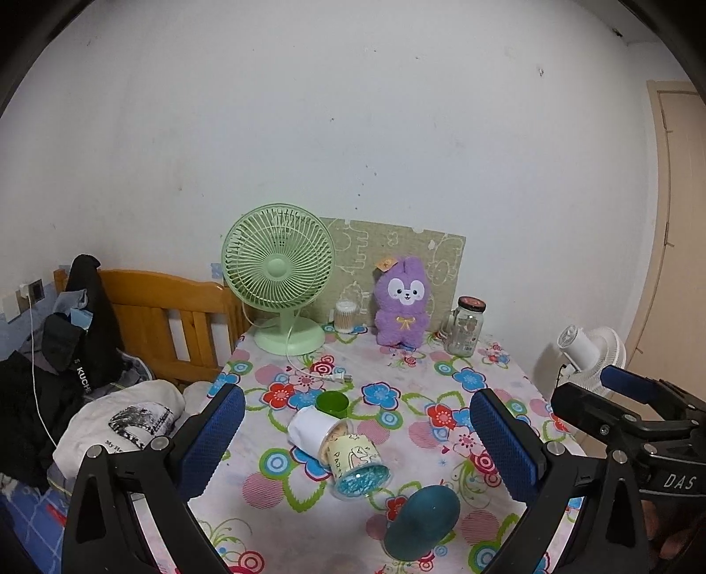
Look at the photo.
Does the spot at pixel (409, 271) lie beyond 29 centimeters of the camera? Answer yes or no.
Yes.
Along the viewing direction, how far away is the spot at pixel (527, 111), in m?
Roughly 0.52 meters.
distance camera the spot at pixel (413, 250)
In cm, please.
It's 69 centimeters away.
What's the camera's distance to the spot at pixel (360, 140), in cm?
58 centimeters.
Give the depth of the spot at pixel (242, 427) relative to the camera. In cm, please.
The depth is 38 centimeters.
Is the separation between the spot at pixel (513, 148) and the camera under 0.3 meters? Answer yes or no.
No.
